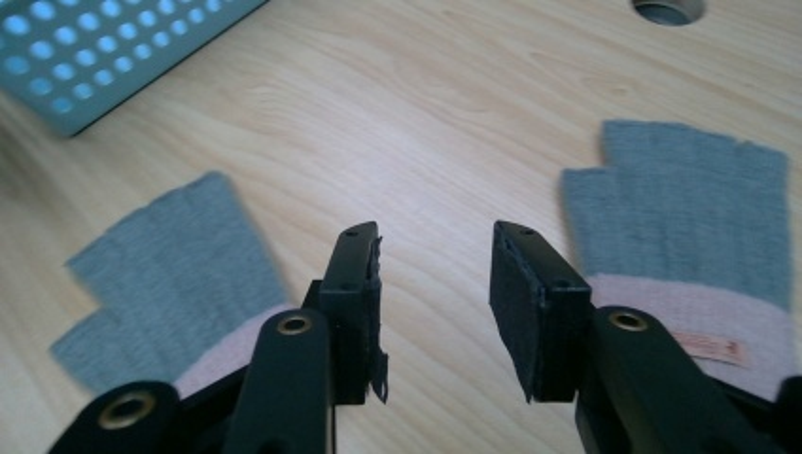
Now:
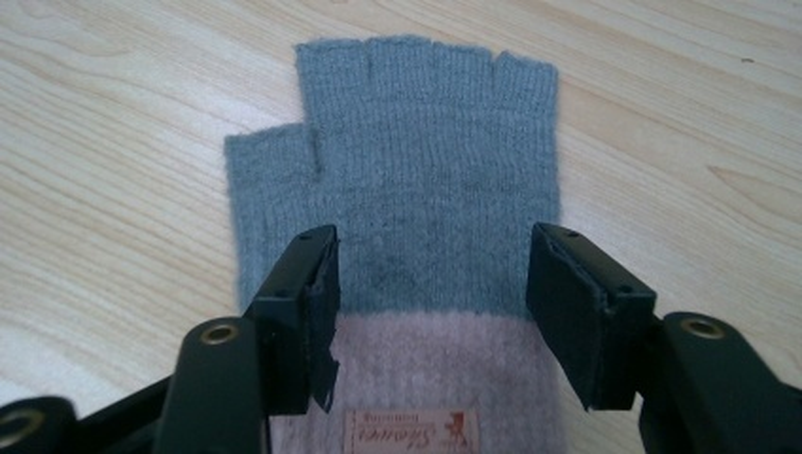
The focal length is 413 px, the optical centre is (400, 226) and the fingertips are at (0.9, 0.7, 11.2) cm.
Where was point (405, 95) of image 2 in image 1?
[678, 160]
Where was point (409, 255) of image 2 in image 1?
[692, 254]
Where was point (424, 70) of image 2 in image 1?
[690, 146]
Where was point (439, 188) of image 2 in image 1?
[707, 219]
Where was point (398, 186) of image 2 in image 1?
[680, 213]
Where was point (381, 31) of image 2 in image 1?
[648, 116]
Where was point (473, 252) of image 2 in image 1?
[733, 259]
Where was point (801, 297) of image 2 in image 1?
out of view
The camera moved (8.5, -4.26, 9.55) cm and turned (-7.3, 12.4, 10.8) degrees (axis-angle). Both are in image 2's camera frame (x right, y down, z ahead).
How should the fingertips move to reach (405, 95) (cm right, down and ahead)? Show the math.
Match in image 1: (678, 160)
Lens distortion: small
Without the rotation = (678, 160) rotated by (7.3, -12.4, -10.8) degrees = (550, 75)
Shift in x = 550 - 405 = 145 px
Pixels from centre = 550 - 400 = 150 px
Depth = (focal length * move right - pixels from centre * move ahead) / shift = (413 * 8.5 - 150 * 9.55) / 145 = (3510.5 - 1432.5) / 145 = 2078 / 145 = 14.3 cm
Right of the camera = (x - centre x) * depth / focal length = (405 - 400) * 14.3 / 413 = 0.2 cm
Down from the camera = (y - centre y) * depth / focal length = (95 - 226) * 14.3 / 413 = -4.5 cm
Offset = (right, down, depth) - fingertips = (0.2, -4.5, 14.3) - (0.9, 0.7, 11.2) = (-0.7, -5.2, 3.1) cm
Between the fingers? no
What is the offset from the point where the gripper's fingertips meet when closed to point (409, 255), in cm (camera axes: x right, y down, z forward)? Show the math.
Match in image 1: (692, 254)
Lens distortion: small
Without the rotation = (692, 254) rotated by (7.3, -12.4, -10.8) degrees = (571, 160)
Shift in x = 571 - 409 = 162 px
Pixels from centre = 571 - 400 = 171 px
Depth = (focal length * move right - pixels from centre * move ahead) / shift = (413 * 8.5 - 171 * 9.55) / 162 = (3510.5 - 1633.05) / 162 = 1877.45 / 162 = 11.6 cm
Right of the camera = (x - centre x) * depth / focal length = (409 - 400) * 11.6 / 413 = 0.3 cm
Down from the camera = (y - centre y) * depth / focal length = (255 - 226) * 11.6 / 413 = 0.8 cm
Offset = (right, down, depth) - fingertips = (0.3, 0.8, 11.6) - (0.9, 0.7, 11.2) = (-0.6, 0.1, 0.4) cm
Between the fingers? yes
